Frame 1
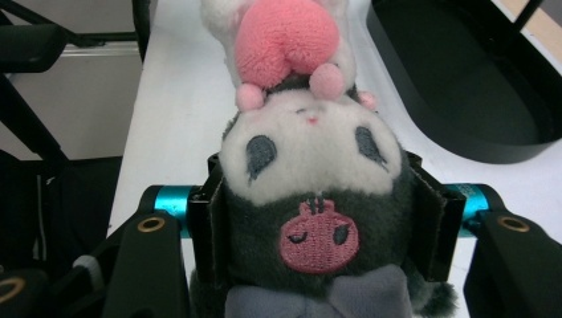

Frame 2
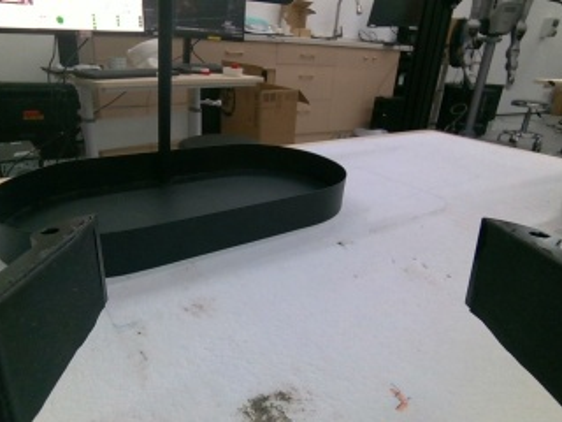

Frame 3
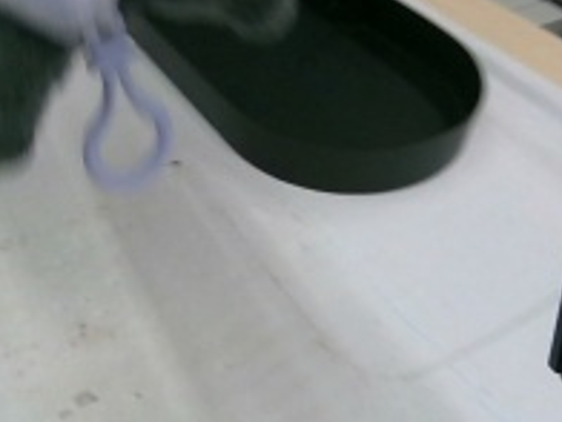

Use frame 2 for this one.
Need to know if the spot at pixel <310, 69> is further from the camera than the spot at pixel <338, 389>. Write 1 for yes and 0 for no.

1

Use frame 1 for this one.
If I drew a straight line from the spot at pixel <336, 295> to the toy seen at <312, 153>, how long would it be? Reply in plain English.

~2.9 centimeters

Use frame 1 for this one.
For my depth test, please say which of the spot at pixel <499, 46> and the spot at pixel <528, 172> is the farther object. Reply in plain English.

The spot at pixel <499, 46>.

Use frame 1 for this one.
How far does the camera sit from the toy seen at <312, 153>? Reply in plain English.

Estimated at 5.9 centimeters.

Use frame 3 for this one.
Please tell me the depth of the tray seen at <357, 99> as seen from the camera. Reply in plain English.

39.8 centimeters.

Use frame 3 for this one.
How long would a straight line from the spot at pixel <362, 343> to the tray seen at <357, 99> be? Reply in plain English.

Looks like 17.8 centimeters.

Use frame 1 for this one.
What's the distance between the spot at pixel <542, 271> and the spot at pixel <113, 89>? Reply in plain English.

149.9 centimeters or so.

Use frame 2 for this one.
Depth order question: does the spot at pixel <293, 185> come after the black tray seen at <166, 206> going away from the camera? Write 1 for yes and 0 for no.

1

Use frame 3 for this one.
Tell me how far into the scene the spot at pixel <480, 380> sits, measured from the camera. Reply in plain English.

That's 26.5 centimeters.

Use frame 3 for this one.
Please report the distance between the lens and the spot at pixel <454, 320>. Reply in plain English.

Estimated at 28.6 centimeters.

